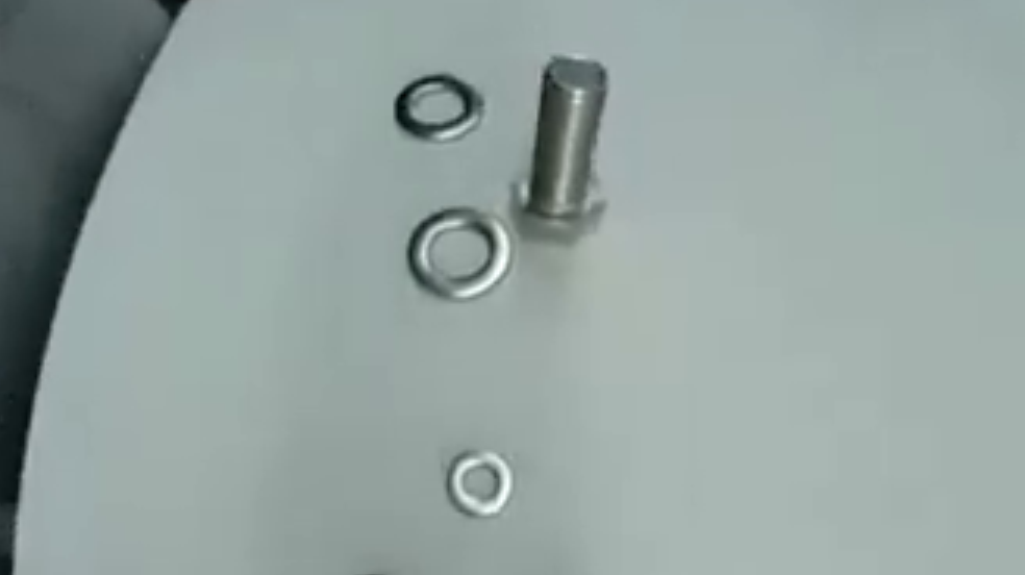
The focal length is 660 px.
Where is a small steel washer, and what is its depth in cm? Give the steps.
Location: (457, 220)
Edges: (410, 254), (510, 254)
Apparent span = 510 - 410 = 100 px
Actual span ≈ 3.5 cm
Distance = focal length * actual span / apparent span = 660 * 3.5 / 100 = 23.1 cm
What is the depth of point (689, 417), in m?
0.214
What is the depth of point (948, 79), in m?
0.319
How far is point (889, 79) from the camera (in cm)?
30.6
